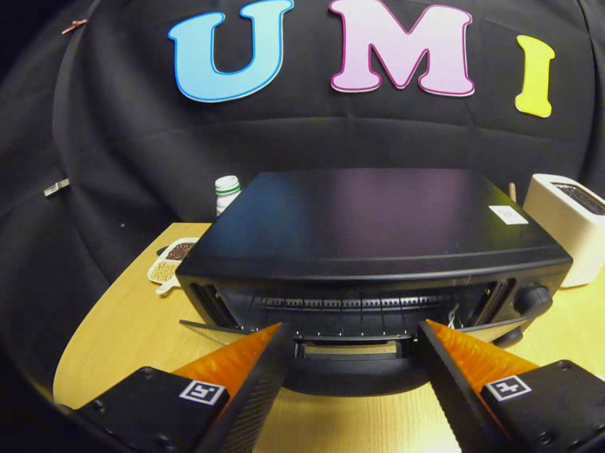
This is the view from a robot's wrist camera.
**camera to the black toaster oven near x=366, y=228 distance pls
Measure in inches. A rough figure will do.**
8

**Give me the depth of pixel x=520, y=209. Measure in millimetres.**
209

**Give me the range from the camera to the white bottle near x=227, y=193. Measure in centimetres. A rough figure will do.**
38

